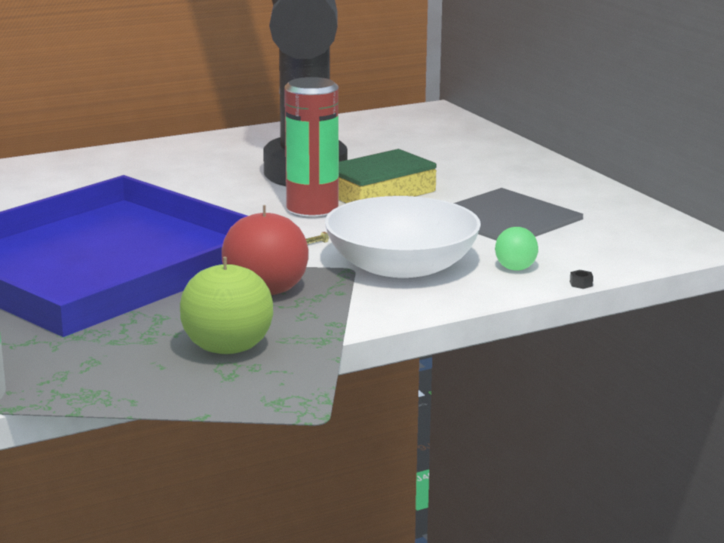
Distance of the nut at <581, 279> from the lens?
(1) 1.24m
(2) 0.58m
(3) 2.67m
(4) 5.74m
1
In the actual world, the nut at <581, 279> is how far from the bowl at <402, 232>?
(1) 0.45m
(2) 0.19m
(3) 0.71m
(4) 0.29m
2
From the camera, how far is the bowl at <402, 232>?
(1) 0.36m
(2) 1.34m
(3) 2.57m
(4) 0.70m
2
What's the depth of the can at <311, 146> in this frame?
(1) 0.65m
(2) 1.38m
2
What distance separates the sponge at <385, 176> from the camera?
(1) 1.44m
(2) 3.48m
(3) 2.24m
1
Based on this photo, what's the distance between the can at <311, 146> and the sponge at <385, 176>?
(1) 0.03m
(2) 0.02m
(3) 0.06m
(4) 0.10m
4
